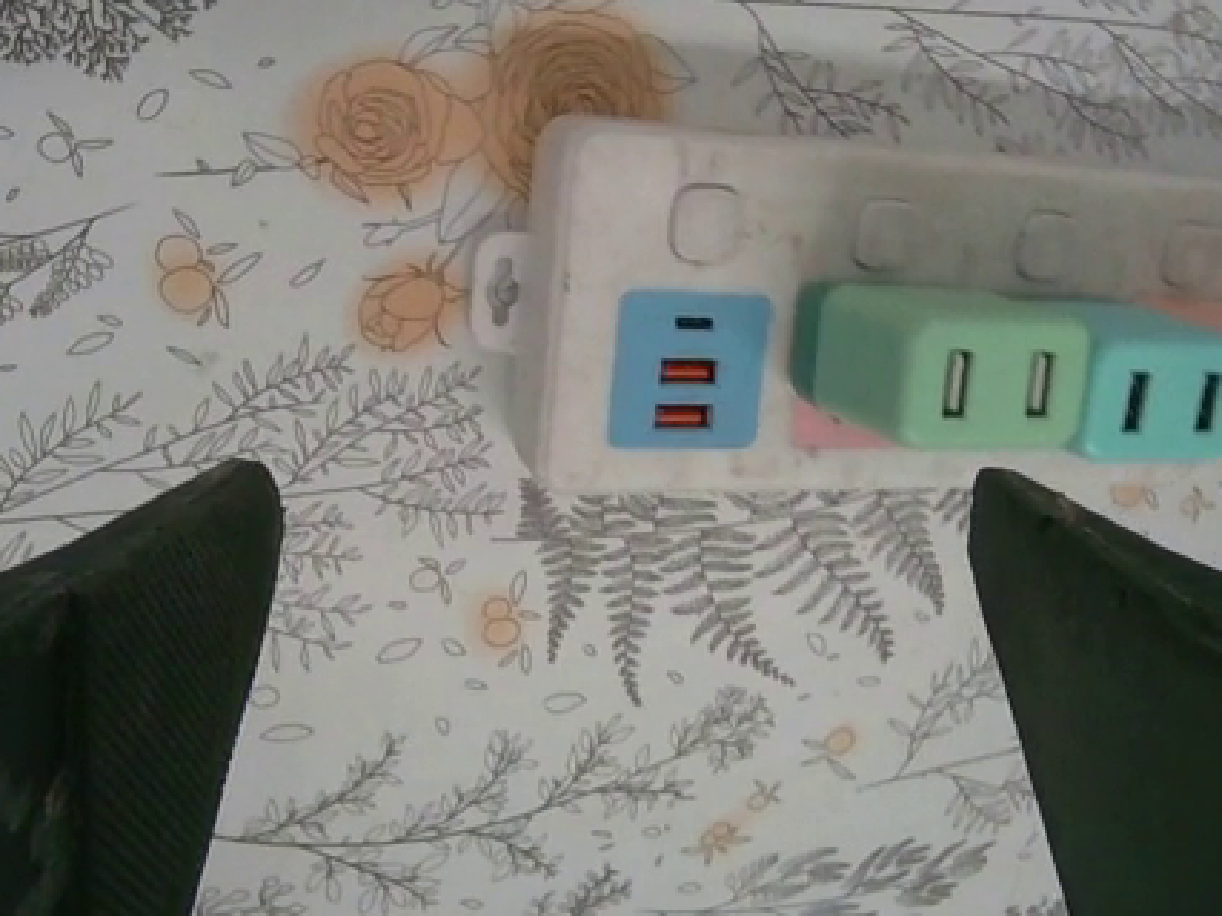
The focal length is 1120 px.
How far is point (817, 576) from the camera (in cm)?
29.6
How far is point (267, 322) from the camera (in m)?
0.24
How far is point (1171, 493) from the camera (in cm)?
32.6
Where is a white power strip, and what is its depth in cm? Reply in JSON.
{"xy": [642, 207], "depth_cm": 22.5}
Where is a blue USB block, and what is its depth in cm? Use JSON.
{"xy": [688, 344], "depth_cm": 23.5}
